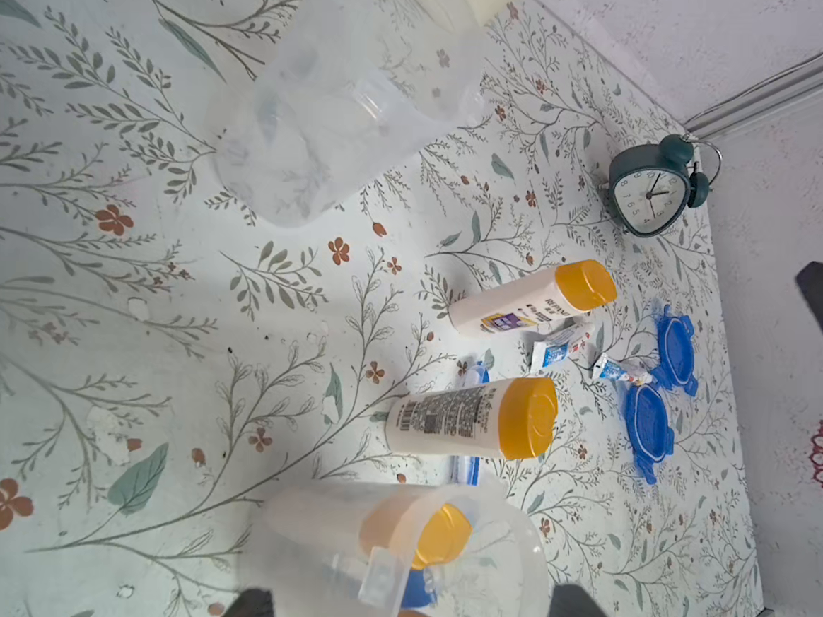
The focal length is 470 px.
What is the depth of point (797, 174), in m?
0.734
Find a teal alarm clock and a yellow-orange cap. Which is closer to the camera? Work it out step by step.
Teal alarm clock: pixel (652, 188), depth ≈ 51.4 cm
Yellow-orange cap: pixel (530, 396), depth ≈ 23.1 cm
Compare the depths: 23.1 < 51.4
Closer: yellow-orange cap
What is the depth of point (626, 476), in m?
0.484
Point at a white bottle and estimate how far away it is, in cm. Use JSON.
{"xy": [563, 290], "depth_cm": 28.3}
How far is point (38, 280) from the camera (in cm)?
20.8
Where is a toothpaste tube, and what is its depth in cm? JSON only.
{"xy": [553, 350], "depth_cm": 41.4}
